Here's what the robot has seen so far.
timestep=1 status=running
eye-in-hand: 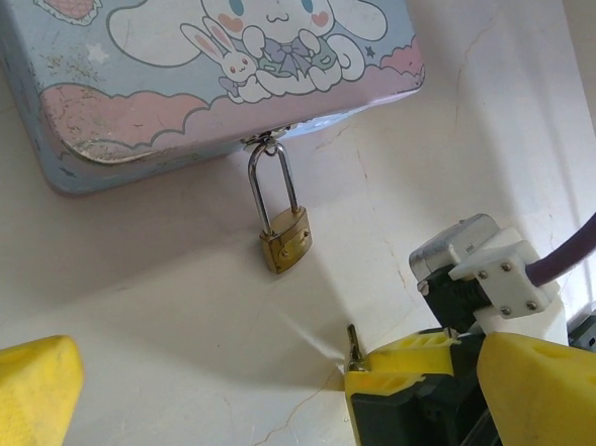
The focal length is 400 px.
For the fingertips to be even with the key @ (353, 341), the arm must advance 12cm.
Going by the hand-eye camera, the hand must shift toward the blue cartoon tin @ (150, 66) up.
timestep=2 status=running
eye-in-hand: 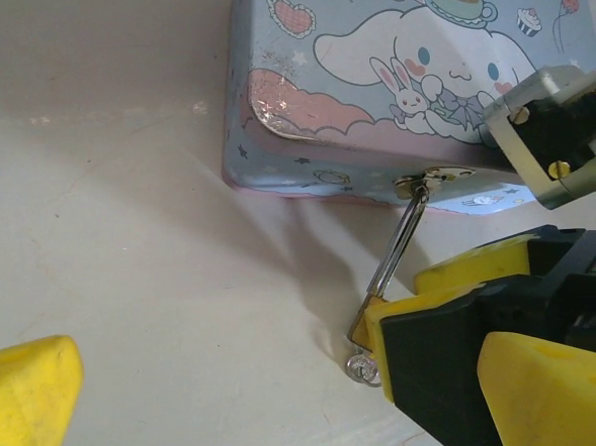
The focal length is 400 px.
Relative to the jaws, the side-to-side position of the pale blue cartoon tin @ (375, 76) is 4cm to the right.
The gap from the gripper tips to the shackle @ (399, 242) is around 11cm.
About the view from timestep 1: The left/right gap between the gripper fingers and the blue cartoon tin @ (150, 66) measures 4cm to the left.
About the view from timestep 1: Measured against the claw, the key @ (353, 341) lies right.
